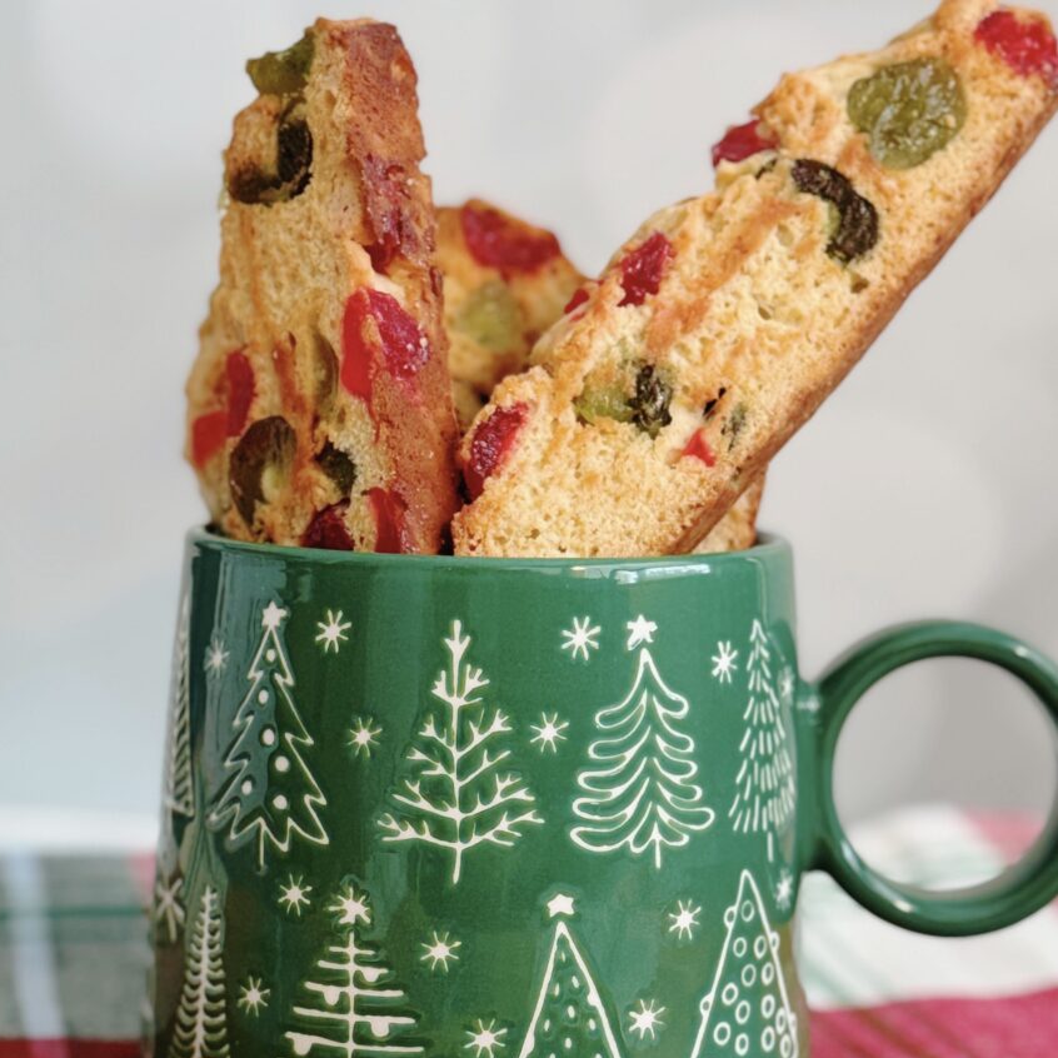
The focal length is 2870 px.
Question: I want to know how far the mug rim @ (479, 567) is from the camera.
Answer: The mug rim @ (479, 567) sits about 384 mm away.

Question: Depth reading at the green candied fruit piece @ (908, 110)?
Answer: About 396 mm from the camera.

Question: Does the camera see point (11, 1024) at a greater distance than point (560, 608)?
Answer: Yes

